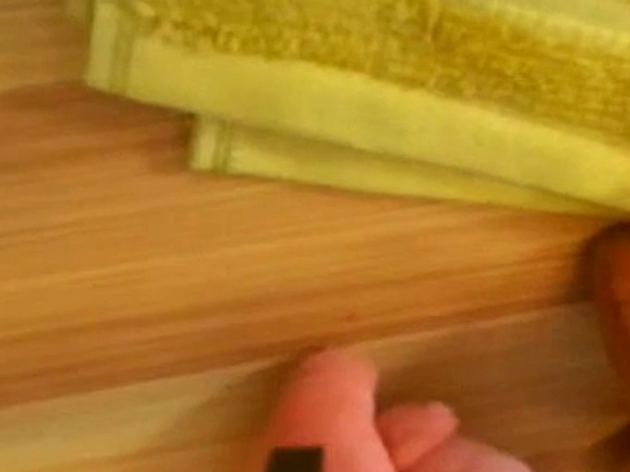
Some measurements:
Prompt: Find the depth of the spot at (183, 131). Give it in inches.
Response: I'd say 8.0 inches.

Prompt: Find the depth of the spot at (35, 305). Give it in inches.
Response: I'd say 8.5 inches.

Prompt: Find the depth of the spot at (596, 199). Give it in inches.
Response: I'd say 8.0 inches.

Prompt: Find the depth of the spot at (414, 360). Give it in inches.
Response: I'd say 9.0 inches.

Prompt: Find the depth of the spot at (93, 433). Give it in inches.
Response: I'd say 9.0 inches.

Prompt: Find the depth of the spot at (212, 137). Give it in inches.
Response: I'd say 7.9 inches.

